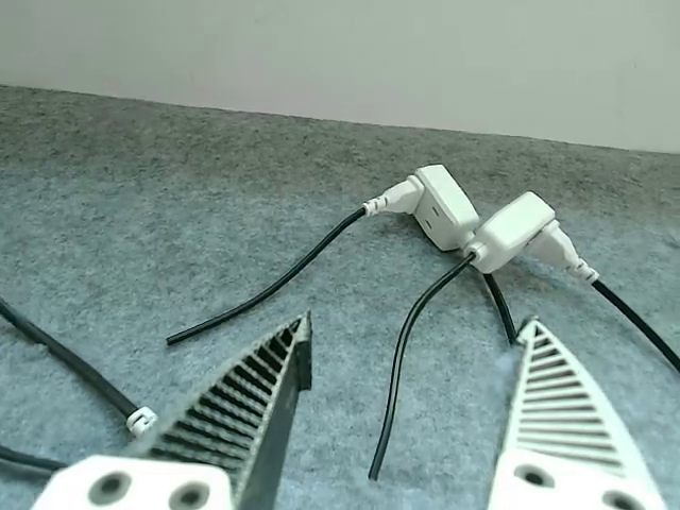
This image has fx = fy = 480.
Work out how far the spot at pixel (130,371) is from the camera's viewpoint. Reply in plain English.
20.4cm.

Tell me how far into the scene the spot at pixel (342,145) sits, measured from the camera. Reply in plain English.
The depth is 36.5cm.

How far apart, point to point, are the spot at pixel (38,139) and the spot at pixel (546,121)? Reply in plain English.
It comes to 38.5cm.

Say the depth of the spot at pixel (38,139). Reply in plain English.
Somewhere near 32.7cm.

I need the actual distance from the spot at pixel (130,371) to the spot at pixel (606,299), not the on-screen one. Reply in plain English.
Around 24.7cm, point to point.

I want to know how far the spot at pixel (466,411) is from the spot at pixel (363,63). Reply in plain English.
About 27.2cm, straight-line.

